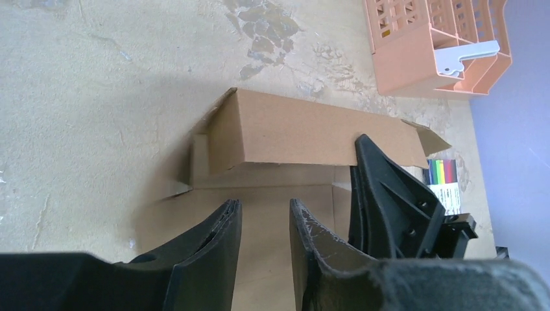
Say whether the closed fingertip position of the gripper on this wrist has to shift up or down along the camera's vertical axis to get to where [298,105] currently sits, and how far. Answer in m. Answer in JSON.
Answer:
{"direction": "up", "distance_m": 0.062}

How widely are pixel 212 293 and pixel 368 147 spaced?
0.554 feet

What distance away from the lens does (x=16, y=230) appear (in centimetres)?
17.7

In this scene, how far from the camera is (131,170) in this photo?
0.219 metres

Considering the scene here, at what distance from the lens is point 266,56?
30.9 cm

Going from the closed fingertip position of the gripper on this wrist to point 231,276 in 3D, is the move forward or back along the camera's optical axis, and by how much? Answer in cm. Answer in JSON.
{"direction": "back", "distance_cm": 3.0}

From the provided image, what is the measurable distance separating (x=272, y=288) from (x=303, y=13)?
325 mm

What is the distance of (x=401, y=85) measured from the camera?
15.55 inches

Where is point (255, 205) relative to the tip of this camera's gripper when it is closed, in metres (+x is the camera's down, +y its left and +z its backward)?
(0.022, 0.016, -0.131)

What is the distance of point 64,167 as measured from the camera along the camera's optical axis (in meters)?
0.195

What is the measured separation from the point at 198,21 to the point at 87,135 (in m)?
0.145

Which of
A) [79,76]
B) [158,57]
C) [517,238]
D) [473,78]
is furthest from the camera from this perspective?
[517,238]

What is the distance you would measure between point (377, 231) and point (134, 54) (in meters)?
0.237

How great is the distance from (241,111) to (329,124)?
73 millimetres

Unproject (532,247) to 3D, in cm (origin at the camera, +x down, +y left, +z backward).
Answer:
(18.6, -53.2, -57.8)

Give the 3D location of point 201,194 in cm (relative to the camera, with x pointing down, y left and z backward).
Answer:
(3.2, 7.0, -24.9)

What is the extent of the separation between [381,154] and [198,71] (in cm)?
18.0

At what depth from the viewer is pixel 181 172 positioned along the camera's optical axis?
24.2 centimetres

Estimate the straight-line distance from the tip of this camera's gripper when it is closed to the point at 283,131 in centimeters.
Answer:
5.6

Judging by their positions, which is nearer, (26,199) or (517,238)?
(26,199)

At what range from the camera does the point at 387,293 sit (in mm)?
31

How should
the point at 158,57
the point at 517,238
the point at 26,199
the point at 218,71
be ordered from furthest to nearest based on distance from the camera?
the point at 517,238
the point at 218,71
the point at 158,57
the point at 26,199

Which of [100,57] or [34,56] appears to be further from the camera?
[100,57]

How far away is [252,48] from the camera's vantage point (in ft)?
0.984

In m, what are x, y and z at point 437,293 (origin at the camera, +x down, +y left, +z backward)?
(0.015, -0.017, -0.030)

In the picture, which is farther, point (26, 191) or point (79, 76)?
point (79, 76)

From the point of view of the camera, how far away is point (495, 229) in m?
0.622
